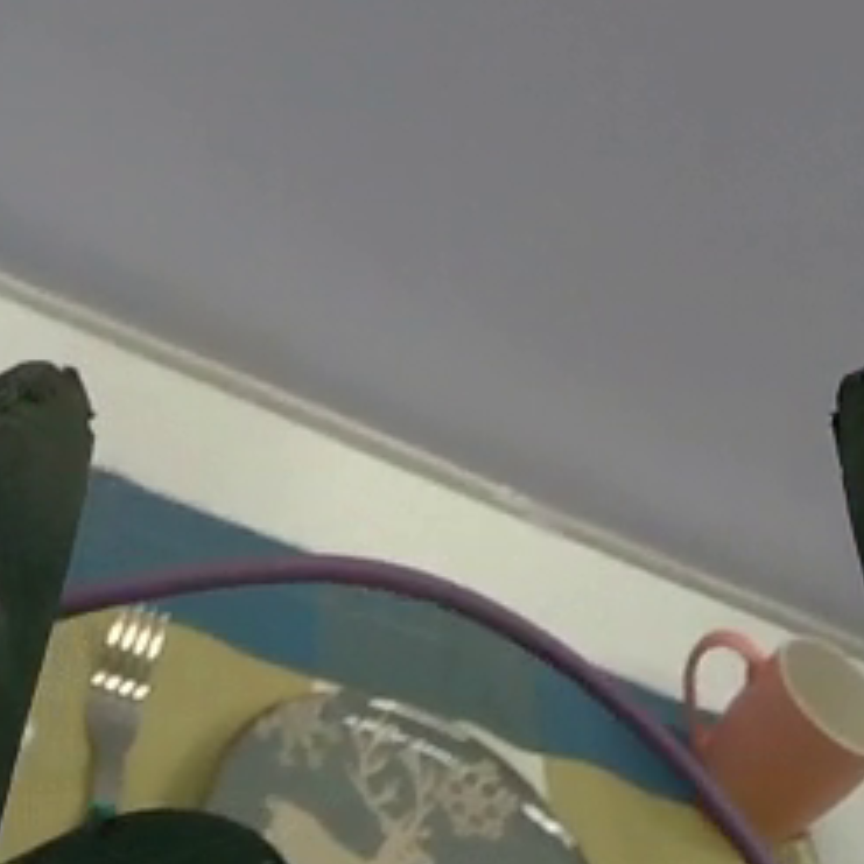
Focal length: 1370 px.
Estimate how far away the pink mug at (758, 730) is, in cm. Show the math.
Physical span: about 10.3 cm
Edge pixels: (710, 771), (846, 655)
Span in the image = sqrt((846 - 710)^2 + (771 - 655)^2) = 179 px
Depth = focal length * physical span / span in the image = 1370 * 10.3 / 179 = 78.8 cm
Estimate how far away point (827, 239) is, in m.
0.865
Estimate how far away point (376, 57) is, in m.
0.779
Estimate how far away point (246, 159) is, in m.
0.805
